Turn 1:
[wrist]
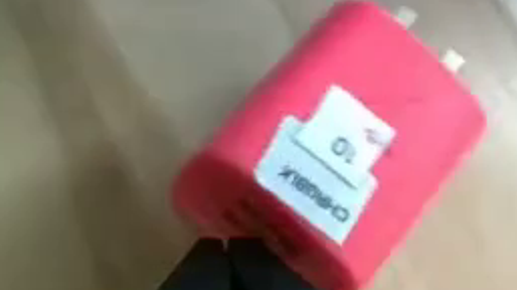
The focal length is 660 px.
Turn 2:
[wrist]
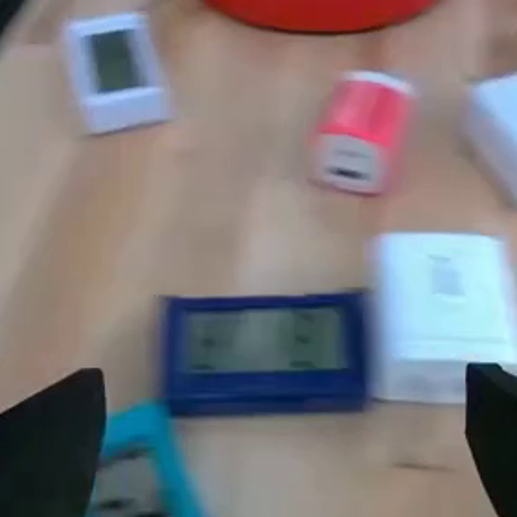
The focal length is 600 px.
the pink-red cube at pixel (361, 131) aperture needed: 3.0 cm
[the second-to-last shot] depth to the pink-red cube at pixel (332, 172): 9.8 cm
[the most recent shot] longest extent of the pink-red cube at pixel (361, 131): 4.4 cm
